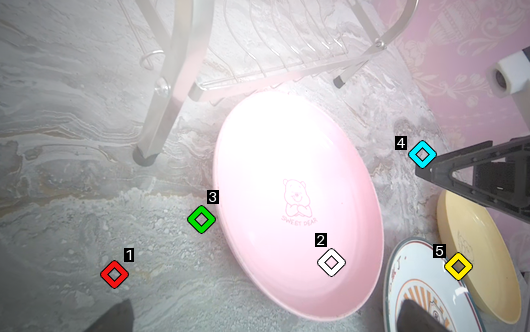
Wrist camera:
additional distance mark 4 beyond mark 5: 0.126 m
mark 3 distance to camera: 0.213 m
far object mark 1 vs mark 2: Mark 2
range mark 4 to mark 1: 0.512 m
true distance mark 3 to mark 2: 0.140 m
